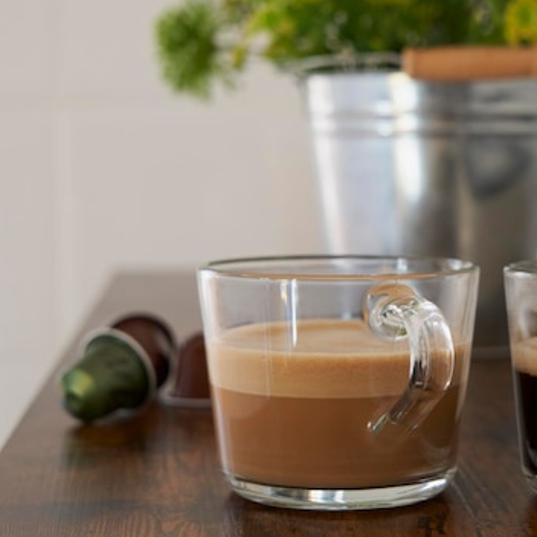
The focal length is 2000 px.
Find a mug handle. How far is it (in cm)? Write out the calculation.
Position in the image: (423, 348)
Opposite edges: (401, 284), (420, 423)
Size in the image = sqrt((420 - 401)^2 + (423 - 284)^2) = 140 px
Real size ≈ 4.4 cm
Depth = focal length * real size / size in the image = 2000 * 4.4 / 140 = 62.9 cm
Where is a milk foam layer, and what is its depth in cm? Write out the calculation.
Position in the image: (311, 360)
Opposite edges: (211, 357), (461, 363)
Size in the image = sqrt((461 - 211)^2 + (363 - 357)^2) = 250 px
Real size ≈ 8.1 cm
Depth = focal length * real size / size in the image = 2000 * 8.1 / 250 = 64.8 cm
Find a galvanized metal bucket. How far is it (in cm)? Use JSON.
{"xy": [443, 170], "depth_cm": 92.6}
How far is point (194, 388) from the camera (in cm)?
84.9
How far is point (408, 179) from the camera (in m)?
0.93
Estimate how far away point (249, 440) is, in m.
0.65
